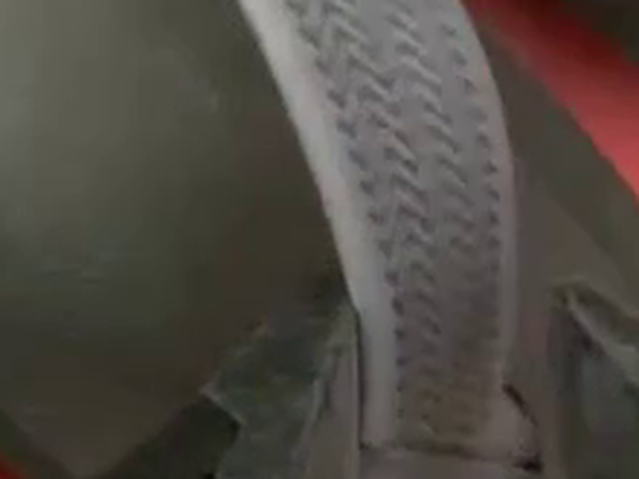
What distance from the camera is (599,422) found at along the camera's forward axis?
0.293ft

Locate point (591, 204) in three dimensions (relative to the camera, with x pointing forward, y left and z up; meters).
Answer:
(0.138, -0.040, 0.005)

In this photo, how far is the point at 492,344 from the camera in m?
0.114

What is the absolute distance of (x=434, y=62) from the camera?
0.342ft

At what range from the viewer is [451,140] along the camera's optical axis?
104 mm

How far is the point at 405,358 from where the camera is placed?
0.344 ft

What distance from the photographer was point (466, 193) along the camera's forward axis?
0.106 metres

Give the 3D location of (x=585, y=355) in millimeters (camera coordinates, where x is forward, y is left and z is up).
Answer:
(91, -26, -11)

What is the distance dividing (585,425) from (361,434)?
0.025 meters

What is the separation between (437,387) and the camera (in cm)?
11.0

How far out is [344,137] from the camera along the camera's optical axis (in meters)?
0.096

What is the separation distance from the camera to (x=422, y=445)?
0.114 m

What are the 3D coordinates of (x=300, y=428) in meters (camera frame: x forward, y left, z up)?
(0.071, 0.001, -0.014)
